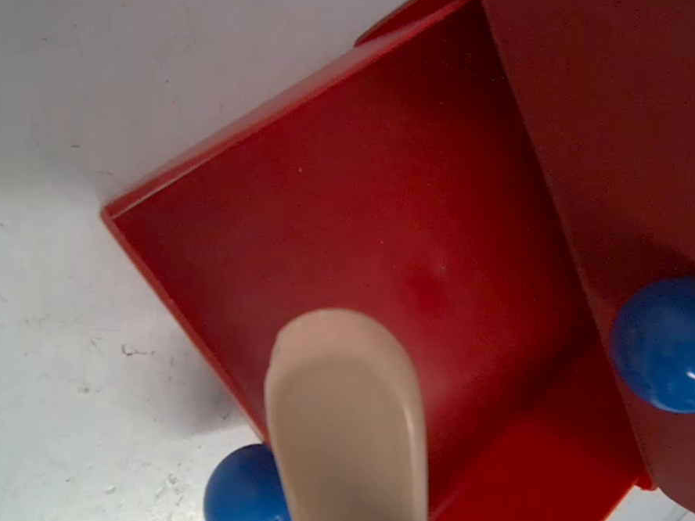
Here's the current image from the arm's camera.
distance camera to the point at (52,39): 152 mm
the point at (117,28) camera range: 160 mm
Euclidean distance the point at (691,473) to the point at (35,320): 212 mm
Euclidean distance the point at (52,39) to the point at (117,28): 18 mm
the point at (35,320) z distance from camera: 158 mm
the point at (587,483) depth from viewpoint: 206 mm
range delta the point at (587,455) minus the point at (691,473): 45 mm
